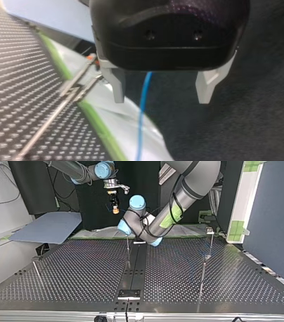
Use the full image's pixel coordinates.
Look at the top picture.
Seen from the camera, the surface at (7, 130) lies at a depth of 0.303 meters.
The depth of the thin post at (70, 89) is 0.256 meters.
For the surface at (149, 119) versus the surface at (236, 70), closer to the camera is the surface at (236, 70).
Judging by eye, the surface at (79, 95) is 0.271 meters from the camera.
The thin post at (70, 89) lies at a distance from the surface at (236, 70) of about 0.605 meters.
In this image, the depth of the surface at (78, 46) is roughly 1.470 meters.
